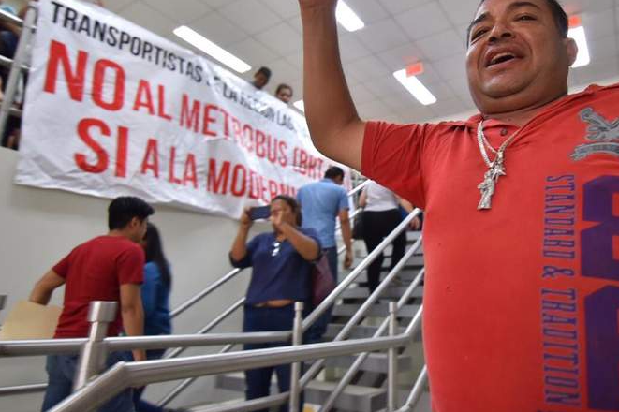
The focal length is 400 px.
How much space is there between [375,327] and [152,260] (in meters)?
1.58

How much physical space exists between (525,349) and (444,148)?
39cm

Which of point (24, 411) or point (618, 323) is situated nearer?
point (618, 323)

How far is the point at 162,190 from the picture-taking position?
9.61ft

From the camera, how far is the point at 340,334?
7.53 ft

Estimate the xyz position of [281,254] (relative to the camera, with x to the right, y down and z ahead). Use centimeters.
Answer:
(-14, 28, 244)

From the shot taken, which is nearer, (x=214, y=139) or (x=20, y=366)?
(x=20, y=366)

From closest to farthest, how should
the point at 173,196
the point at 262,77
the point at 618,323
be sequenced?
the point at 618,323 → the point at 173,196 → the point at 262,77

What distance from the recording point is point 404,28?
5041 mm

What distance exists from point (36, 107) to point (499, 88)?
2611mm

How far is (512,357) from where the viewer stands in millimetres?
507

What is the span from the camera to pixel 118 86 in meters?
2.81

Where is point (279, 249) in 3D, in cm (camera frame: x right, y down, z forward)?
(-16, 25, 246)

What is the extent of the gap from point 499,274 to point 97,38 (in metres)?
3.02

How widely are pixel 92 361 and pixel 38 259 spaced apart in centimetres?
199

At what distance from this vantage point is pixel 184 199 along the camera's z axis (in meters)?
3.03

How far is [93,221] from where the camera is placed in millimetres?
2693

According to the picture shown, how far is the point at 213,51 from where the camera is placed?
238 inches

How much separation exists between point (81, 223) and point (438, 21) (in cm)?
448

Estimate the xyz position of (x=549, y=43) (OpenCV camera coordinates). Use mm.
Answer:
(470, -319, 696)

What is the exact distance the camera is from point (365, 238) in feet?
11.5

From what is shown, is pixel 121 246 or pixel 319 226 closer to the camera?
pixel 121 246

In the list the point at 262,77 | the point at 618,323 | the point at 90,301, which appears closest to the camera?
the point at 618,323
